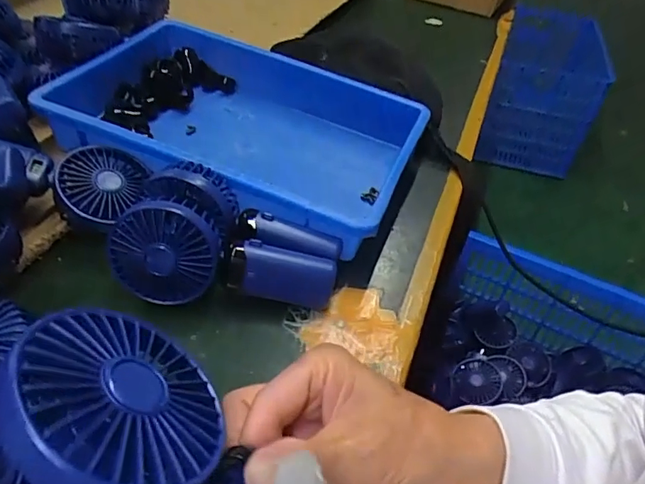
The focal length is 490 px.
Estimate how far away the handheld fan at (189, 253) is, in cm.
41.5
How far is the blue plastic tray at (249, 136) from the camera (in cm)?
56.2
